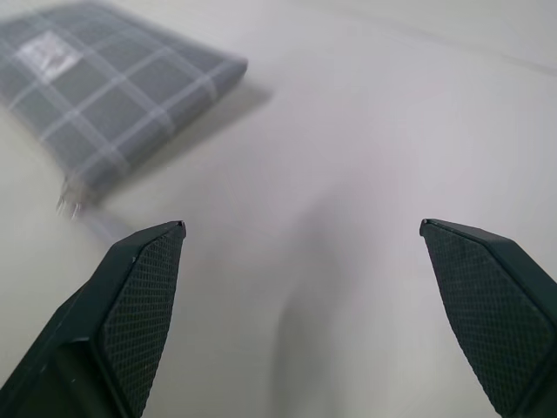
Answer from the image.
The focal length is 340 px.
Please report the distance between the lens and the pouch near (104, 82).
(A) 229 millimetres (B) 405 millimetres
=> A
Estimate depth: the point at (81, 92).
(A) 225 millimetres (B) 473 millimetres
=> A
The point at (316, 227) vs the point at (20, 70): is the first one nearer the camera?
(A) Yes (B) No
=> A
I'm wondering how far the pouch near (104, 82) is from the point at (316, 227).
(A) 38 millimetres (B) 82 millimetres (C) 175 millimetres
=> C
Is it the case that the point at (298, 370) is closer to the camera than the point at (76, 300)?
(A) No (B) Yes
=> A
